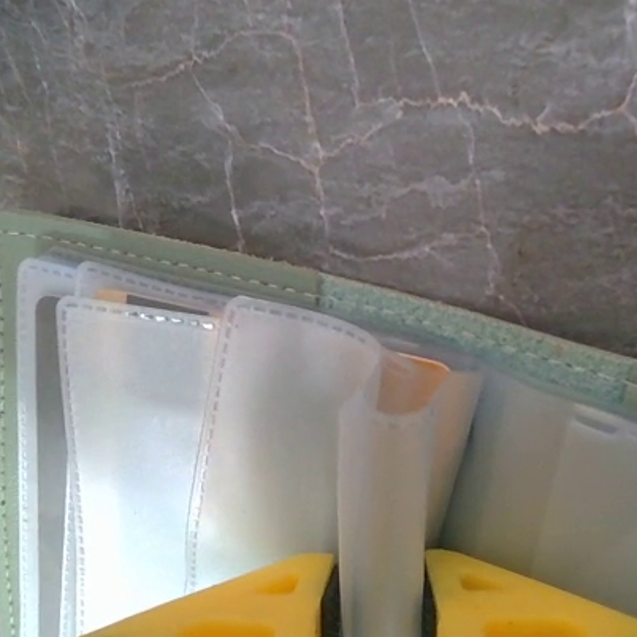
move to the soft sage-green bifold card holder at (499, 331) in tool frame ... 0.016 m to the right; 0.038 m up; 0.005 m forward
distance, fingertips to the thin orange-yellow card at (412, 385) ... 0.033 m
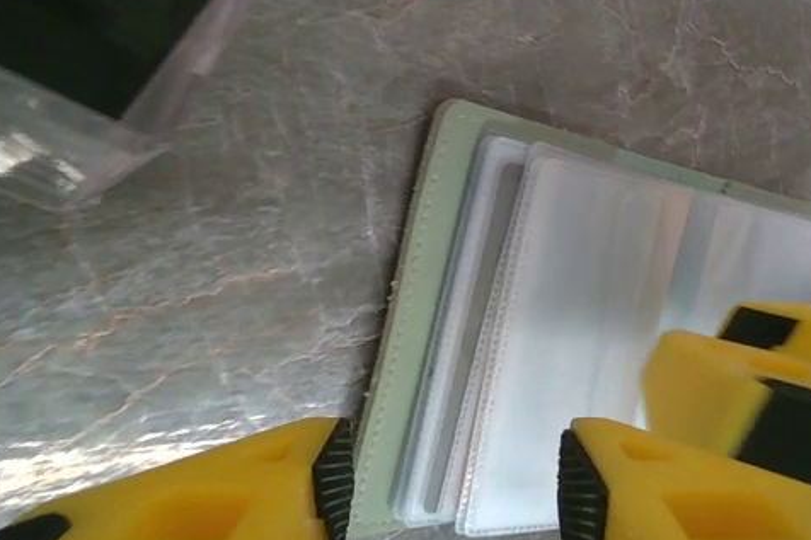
distance, fingertips to the grey strip at (483, 280) ... 0.069 m
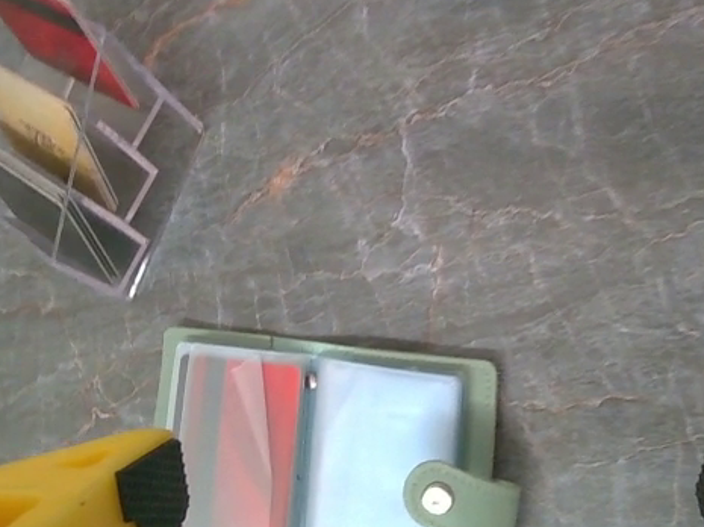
distance, fingertips to the red credit card at (244, 458) ... 0.177 m
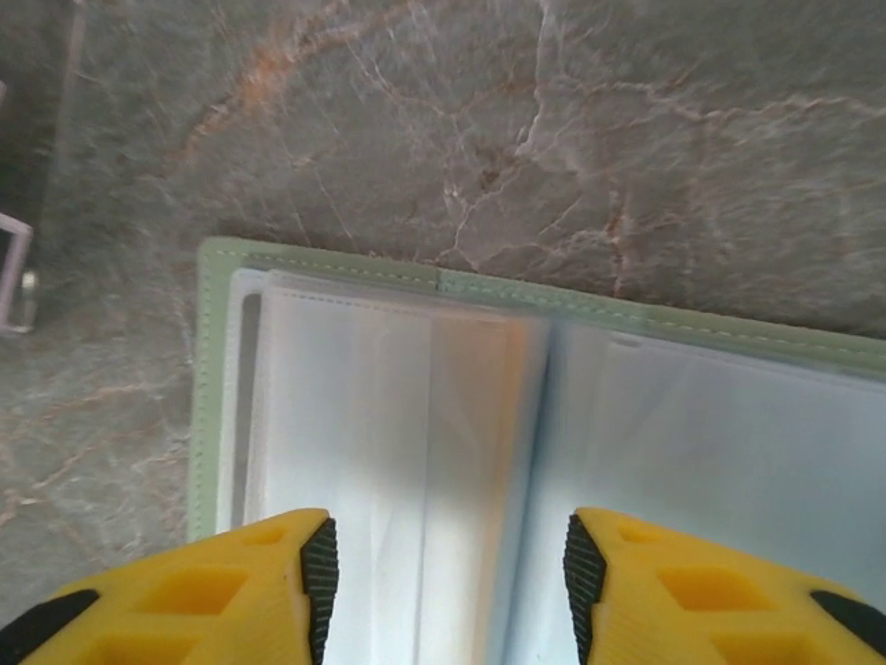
distance, fingertips to the sleeves at (402, 445) ... 0.023 m
